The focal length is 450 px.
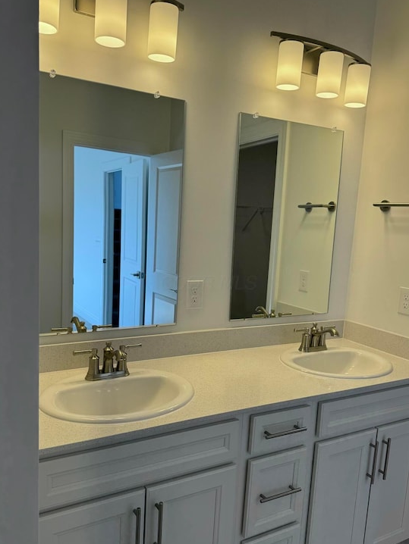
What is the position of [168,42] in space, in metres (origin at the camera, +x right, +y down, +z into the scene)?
(-0.13, -0.80, 1.60)

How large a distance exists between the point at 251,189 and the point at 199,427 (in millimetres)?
1060

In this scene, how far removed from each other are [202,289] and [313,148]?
2.82 feet

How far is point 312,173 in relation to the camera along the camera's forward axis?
84.4 inches

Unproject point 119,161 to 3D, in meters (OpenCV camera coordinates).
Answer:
(-0.31, -0.40, 1.67)

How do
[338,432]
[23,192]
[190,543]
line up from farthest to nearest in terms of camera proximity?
[338,432] > [190,543] > [23,192]

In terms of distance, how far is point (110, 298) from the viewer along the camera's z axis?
1.70 m

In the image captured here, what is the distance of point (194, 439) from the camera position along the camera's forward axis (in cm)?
131

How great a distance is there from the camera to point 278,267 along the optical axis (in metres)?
2.10

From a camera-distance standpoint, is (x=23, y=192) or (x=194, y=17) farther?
(x=194, y=17)

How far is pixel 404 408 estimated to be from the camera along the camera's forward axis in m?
1.81

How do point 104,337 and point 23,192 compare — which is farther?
point 104,337

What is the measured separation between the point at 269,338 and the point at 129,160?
999 mm

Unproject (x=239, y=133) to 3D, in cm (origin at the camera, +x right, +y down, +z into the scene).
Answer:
(14, -57, 190)

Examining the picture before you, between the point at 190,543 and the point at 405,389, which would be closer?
the point at 190,543

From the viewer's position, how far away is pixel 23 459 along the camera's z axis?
0.77 metres

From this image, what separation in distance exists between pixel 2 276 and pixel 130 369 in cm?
98

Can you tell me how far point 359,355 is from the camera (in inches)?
80.9

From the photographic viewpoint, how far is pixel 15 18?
2.31ft

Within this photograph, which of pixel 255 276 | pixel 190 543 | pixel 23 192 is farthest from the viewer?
pixel 255 276

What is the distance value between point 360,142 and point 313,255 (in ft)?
2.00

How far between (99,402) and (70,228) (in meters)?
0.61

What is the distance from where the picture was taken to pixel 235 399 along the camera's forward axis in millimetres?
1437
